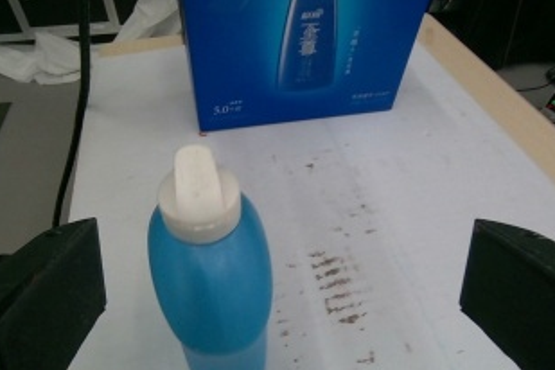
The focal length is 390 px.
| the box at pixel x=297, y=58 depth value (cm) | 41.4 |
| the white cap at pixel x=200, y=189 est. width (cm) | 3.2 |
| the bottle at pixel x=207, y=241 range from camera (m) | 0.151 |
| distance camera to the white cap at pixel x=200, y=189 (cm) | 14.3 |
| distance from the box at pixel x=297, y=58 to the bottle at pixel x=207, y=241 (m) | 0.324 |
